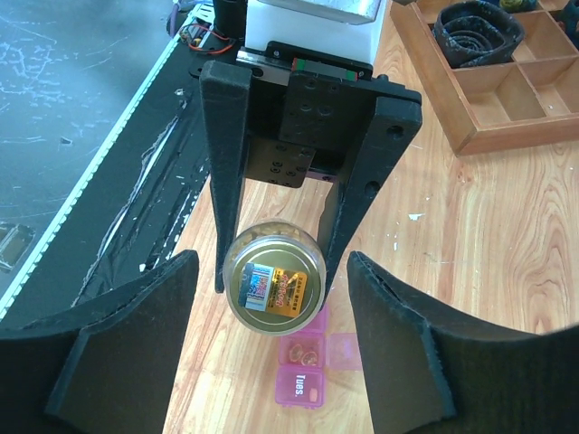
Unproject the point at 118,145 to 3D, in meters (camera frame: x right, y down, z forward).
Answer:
(-0.190, -0.079, 0.395)

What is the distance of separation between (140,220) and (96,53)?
256 millimetres

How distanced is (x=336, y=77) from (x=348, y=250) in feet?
0.740

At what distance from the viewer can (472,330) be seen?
6.9 centimetres

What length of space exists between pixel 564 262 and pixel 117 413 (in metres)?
0.424

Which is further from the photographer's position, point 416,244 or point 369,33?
point 416,244

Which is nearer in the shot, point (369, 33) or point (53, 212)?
point (369, 33)

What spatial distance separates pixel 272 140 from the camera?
0.640 feet

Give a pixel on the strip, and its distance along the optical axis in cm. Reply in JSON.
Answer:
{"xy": [308, 371], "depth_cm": 28.4}

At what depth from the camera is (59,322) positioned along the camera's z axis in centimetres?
7.6

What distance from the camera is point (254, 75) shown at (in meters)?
0.163

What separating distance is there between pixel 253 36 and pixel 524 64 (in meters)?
0.406

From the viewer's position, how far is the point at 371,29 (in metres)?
0.148

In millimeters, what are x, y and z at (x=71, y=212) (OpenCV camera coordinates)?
(-220, -3, 357)

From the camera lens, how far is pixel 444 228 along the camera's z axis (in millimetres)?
368

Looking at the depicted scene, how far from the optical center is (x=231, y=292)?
0.141m

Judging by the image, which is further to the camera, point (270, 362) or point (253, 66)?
point (270, 362)

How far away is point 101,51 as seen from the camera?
457 mm
